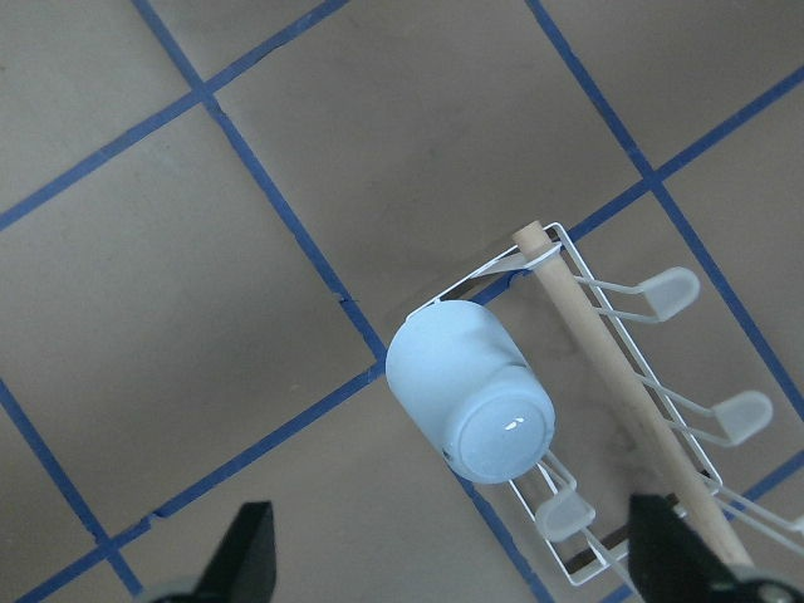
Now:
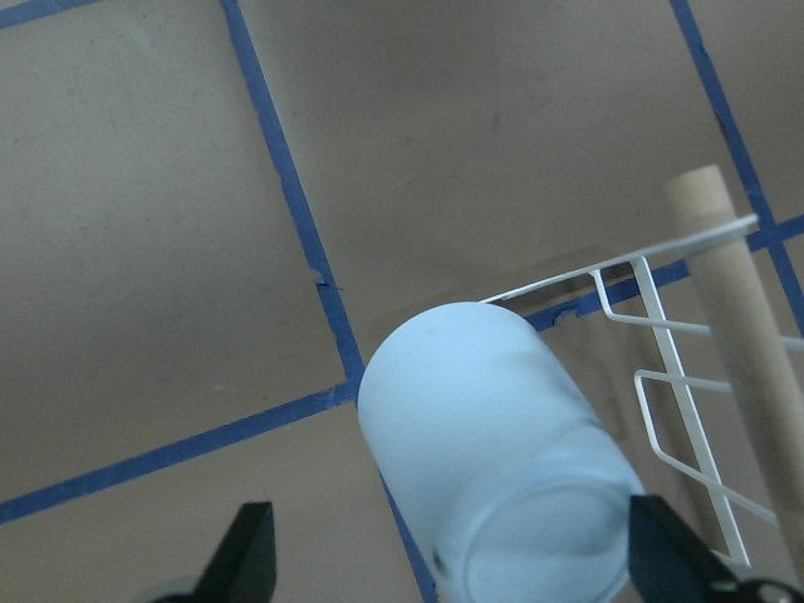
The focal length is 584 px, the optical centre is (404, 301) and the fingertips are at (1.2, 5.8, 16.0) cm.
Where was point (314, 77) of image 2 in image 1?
[297, 157]
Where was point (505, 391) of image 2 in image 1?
[466, 355]
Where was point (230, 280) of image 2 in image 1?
[281, 314]
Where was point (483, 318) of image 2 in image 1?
[448, 312]
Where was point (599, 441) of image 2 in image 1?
[516, 373]
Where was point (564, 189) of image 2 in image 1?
[493, 188]
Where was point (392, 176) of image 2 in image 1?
[370, 212]
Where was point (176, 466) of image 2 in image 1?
[281, 445]
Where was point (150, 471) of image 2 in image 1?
[265, 452]
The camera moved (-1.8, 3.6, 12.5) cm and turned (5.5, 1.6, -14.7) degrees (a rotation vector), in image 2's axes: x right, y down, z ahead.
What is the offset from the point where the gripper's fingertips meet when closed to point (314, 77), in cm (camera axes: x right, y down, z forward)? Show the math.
Same point in image 1: (297, 157)
Lens distortion: small
With the camera's turn undone = (297, 157) rotated by (-5.5, -1.6, 14.7) degrees = (315, 190)
Parallax in y = 190 - 77 = 113 px
Pixels from centre = 190 - 301 = -111 px
Depth = (focal length * move down - pixels from centre * move ahead) / parallax = (584 * 3.6 - (-111) * 12.5) / 113 = (2102.4 - (-1387.5)) / 113 = 3489.9 / 113 = 30.9 cm
Right of the camera = (x - centre x) * depth / focal length = (314 - 404) * 30.9 / 584 = -4.8 cm
Down from the camera = (y - centre y) * depth / focal length = (77 - 301) * 30.9 / 584 = -11.9 cm
Offset = (right, down, depth) - fingertips = (-4.8, -11.9, 30.9) - (1.2, 5.8, 16.0) = (-6.0, -17.7, 14.9) cm
Between the fingers? no
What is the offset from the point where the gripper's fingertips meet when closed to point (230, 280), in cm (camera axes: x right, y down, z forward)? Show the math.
Same point in image 1: (281, 314)
Lens distortion: small
With the camera's turn undone = (281, 314) rotated by (-5.5, -1.6, 14.7) degrees = (257, 336)
Parallax in y = 336 - 280 = 56 px
Pixels from centre = 336 - 301 = 35 px
Depth = (focal length * move down - pixels from centre * move ahead) / parallax = (584 * 3.6 - 35 * 12.5) / 56 = (2102.4 - 437.5) / 56 = 1664.9 / 56 = 29.7 cm
Right of the camera = (x - centre x) * depth / focal length = (230 - 404) * 29.7 / 584 = -8.8 cm
Down from the camera = (y - centre y) * depth / focal length = (280 - 301) * 29.7 / 584 = -1.1 cm
Offset = (right, down, depth) - fingertips = (-8.8, -1.1, 29.7) - (1.2, 5.8, 16.0) = (-10.0, -6.9, 13.7) cm
Between the fingers? no
